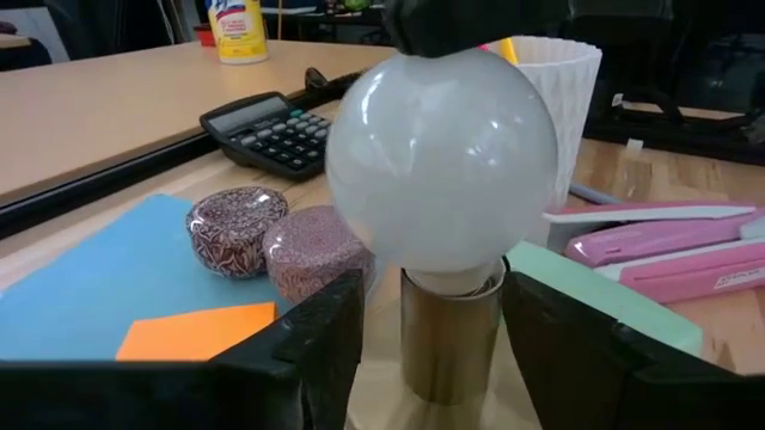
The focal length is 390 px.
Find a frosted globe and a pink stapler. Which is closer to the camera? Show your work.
Frosted globe: at (442, 148), depth ~ 7.4 cm
Pink stapler: at (681, 252), depth ~ 21.6 cm
Compare the depths: 7.4 < 21.6
Closer: frosted globe
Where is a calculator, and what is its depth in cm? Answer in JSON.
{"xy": [269, 135], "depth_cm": 41.0}
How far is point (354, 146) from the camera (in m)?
0.080
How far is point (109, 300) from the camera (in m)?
0.230
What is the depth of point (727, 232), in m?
0.233
